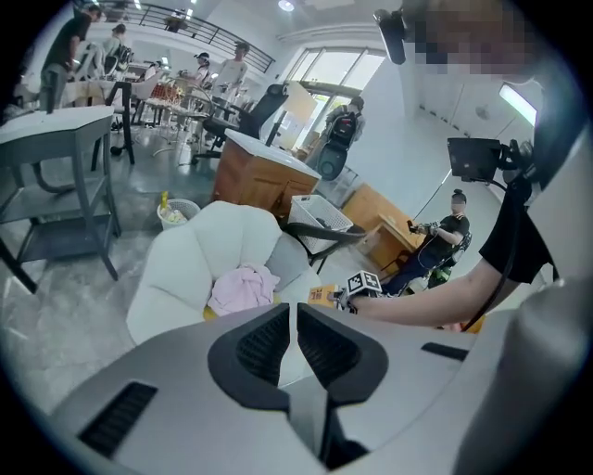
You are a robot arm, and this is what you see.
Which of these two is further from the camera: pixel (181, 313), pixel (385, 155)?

pixel (385, 155)

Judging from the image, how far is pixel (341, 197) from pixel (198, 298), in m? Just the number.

3.03

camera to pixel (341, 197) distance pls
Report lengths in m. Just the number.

2.93

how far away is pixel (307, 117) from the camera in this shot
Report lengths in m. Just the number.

3.19

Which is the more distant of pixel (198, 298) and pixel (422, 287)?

pixel (422, 287)

